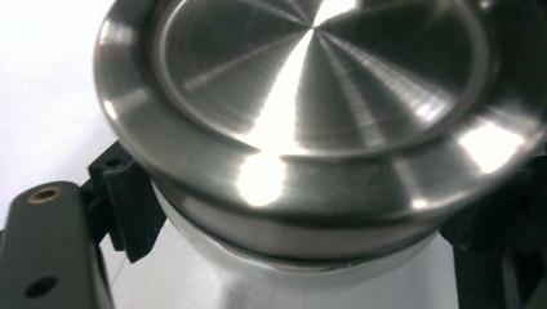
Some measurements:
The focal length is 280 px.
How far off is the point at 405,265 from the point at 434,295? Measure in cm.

2.2

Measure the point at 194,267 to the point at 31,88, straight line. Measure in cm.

20.4

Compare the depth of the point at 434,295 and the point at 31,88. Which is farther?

point at 31,88

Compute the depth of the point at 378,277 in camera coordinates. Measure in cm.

17.2

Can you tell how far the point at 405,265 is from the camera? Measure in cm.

17.8

